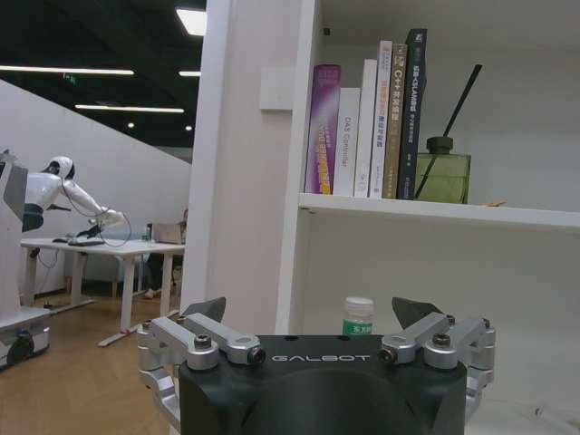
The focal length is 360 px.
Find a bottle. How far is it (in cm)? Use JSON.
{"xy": [357, 323], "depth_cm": 48.8}
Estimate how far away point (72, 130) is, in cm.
394.4
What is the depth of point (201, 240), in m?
0.745
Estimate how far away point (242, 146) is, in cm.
75.0
